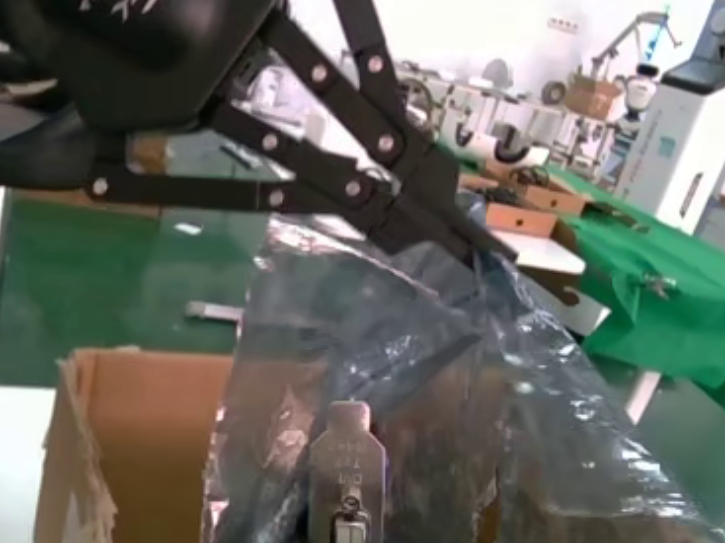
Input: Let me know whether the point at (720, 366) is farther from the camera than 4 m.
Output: no
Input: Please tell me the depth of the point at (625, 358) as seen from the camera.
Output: 1.72 m or so.
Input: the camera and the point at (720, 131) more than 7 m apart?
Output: no
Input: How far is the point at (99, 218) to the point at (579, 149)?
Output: Approximately 4.83 m.
